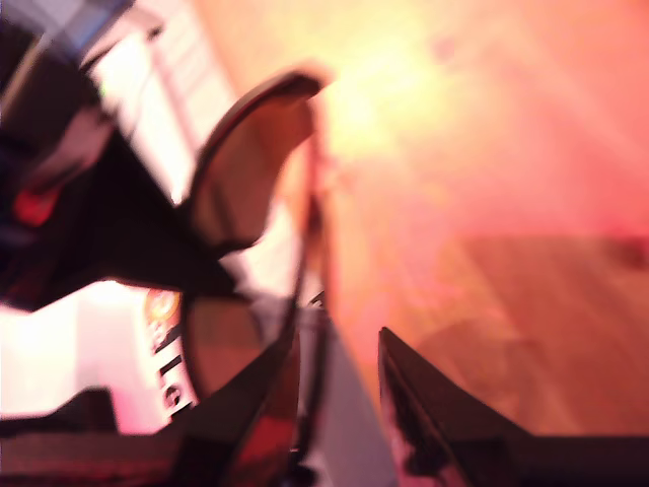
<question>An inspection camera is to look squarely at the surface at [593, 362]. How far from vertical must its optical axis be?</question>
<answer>Roughly 0°.</answer>
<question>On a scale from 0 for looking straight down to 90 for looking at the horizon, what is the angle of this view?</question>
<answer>Roughly 33°.</answer>
